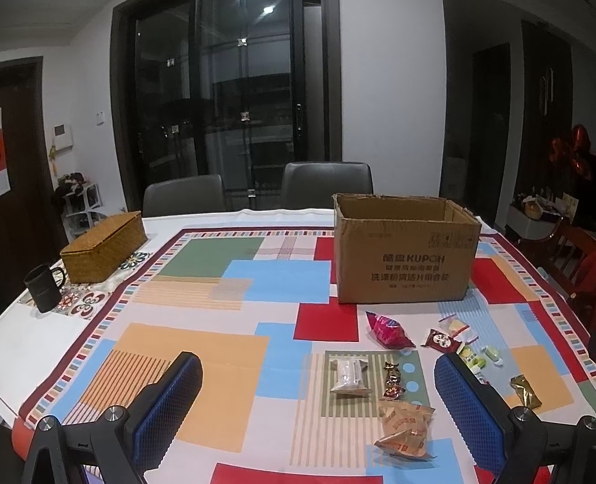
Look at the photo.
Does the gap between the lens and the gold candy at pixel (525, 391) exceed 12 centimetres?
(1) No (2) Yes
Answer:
2
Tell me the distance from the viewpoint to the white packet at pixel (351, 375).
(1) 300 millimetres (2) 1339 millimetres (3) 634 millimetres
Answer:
1
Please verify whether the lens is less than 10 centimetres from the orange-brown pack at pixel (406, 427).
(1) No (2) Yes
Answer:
1
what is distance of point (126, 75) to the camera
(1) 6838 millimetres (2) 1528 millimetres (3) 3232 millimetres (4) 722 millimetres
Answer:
2
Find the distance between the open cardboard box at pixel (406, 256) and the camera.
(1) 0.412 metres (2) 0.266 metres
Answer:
1
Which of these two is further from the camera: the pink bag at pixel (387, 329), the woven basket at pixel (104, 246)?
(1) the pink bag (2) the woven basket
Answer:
2
